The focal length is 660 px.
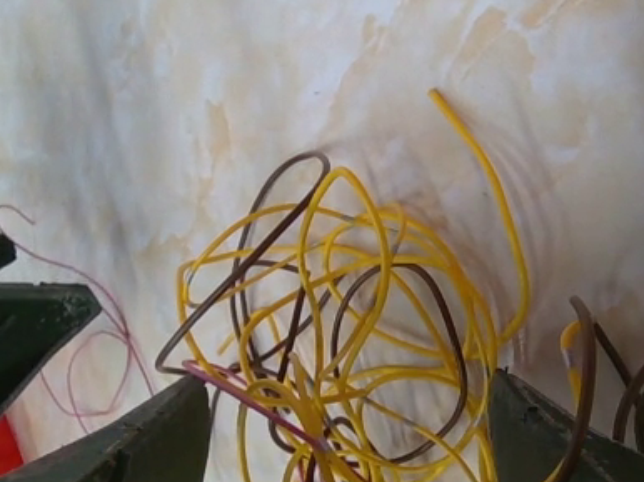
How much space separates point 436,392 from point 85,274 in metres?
0.227

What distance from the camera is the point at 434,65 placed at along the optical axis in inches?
6.25

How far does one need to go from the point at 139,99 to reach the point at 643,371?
8.52 inches

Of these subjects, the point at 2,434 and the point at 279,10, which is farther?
the point at 2,434

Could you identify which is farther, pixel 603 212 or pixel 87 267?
pixel 87 267

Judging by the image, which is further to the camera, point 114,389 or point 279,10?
point 114,389

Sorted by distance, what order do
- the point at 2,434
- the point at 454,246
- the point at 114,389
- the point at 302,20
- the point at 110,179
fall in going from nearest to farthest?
the point at 454,246
the point at 302,20
the point at 110,179
the point at 114,389
the point at 2,434

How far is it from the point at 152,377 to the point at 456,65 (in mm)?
206

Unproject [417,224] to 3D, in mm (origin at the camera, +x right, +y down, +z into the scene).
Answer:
(25, -4, 166)

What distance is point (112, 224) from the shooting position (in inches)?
12.08

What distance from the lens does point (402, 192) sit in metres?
0.171

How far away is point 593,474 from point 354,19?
0.434 feet

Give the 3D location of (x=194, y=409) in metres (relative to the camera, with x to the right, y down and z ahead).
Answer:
(-0.026, 0.034, 0.131)

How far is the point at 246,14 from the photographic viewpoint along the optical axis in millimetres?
213

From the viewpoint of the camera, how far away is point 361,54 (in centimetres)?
17.7

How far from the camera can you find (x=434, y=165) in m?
0.162

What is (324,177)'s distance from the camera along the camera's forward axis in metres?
0.193

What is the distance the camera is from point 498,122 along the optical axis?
14.7 cm

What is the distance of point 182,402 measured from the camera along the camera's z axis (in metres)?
0.123

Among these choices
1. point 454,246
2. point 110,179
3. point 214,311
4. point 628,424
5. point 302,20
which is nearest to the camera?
point 628,424

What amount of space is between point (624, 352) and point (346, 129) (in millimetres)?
95

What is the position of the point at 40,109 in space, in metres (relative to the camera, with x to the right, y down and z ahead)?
(-0.145, -0.067, 0.354)

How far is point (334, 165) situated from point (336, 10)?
4.1 centimetres
